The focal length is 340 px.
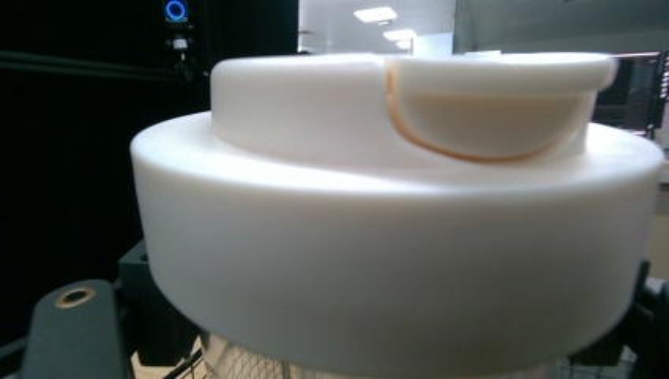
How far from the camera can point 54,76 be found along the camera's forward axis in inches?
34.23

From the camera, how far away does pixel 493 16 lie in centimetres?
251.1

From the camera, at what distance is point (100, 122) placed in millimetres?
991

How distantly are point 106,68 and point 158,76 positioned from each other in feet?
0.574

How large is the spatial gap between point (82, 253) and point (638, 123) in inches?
85.00

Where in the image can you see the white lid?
(395,220)

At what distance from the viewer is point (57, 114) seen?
2.910 feet

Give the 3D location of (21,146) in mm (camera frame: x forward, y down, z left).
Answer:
(825, -104, 757)

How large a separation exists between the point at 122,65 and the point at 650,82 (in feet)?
6.654

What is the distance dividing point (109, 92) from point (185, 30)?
343 millimetres

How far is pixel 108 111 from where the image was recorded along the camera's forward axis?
1.010 m

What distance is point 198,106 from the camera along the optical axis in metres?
1.297

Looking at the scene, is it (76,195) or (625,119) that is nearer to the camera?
(76,195)

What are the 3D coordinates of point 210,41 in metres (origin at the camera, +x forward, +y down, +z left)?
(1.224, -0.528, 0.442)

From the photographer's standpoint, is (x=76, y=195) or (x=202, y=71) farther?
(x=202, y=71)

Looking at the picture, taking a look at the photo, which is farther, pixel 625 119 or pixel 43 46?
pixel 625 119

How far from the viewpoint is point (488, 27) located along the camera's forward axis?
2.537 m

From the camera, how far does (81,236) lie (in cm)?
97.2
